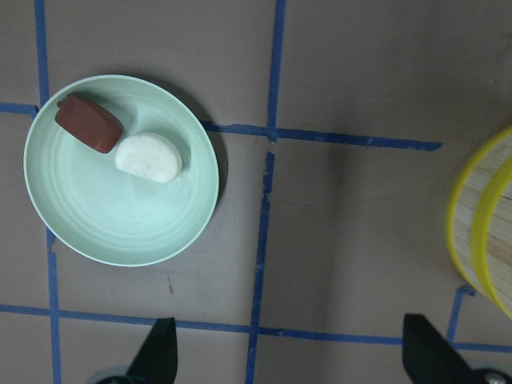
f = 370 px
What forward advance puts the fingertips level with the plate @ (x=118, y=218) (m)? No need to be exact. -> approx. 0.26 meters
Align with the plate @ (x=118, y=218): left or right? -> left
